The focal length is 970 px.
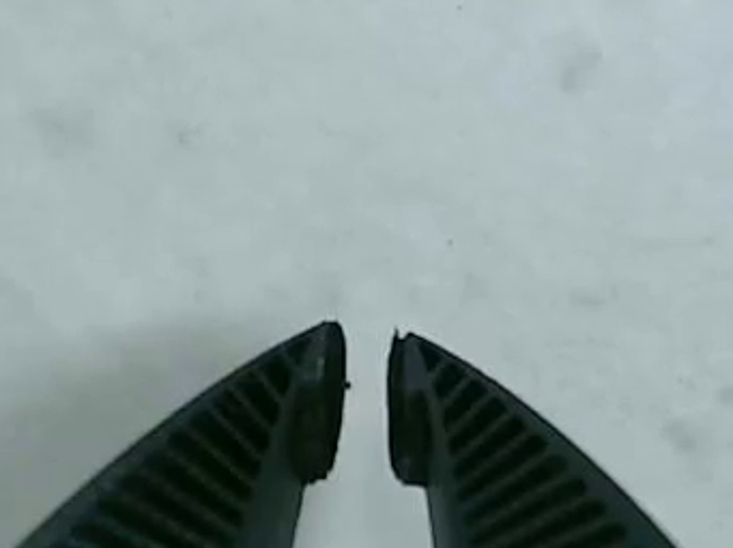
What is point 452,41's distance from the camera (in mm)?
182

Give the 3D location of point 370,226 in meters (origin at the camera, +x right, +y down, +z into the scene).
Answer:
(0.001, -0.009, 0.180)

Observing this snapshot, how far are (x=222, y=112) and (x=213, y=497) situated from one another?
9.0 cm

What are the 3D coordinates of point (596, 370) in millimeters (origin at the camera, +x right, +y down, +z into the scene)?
(45, 19, 187)

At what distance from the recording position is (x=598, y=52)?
0.187 m

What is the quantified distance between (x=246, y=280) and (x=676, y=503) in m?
0.094

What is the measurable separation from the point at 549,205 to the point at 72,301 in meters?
0.090

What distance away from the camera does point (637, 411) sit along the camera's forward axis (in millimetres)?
188

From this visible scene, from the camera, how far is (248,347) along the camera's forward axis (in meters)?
0.176

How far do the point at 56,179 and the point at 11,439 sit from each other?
0.149ft

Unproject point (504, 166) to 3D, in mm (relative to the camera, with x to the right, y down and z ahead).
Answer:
(26, -21, 184)

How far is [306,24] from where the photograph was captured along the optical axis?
179 mm

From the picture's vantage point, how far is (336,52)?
0.588ft

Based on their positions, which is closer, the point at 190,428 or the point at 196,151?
the point at 190,428

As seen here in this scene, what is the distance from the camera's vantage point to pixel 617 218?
0.615ft

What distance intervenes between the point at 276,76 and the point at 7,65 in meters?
0.046

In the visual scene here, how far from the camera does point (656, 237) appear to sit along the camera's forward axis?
18.9cm

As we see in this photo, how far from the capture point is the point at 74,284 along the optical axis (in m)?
0.173

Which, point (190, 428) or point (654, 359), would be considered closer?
point (190, 428)
